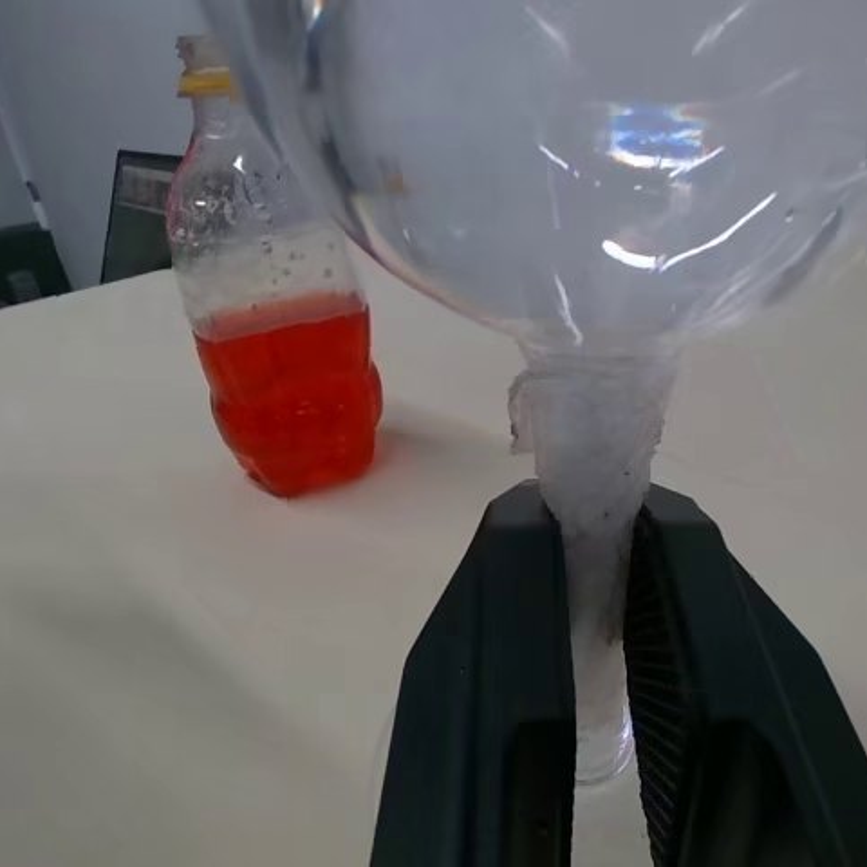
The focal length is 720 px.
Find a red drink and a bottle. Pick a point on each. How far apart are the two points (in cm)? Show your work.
Red drink: at (295, 387), depth ≈ 26.1 cm
Bottle: at (271, 293), depth ≈ 24.9 cm
Offset across the image ≈ 3.3 cm
Depth offset = 26.1 - 24.9 = 1.2 cm
Straight-line distance = √(offset across the image² + depth offset²) = √(3.3² + 1.2²) = 3.5 cm
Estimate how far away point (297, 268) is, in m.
0.248
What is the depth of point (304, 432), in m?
0.268
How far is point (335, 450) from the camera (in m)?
0.275
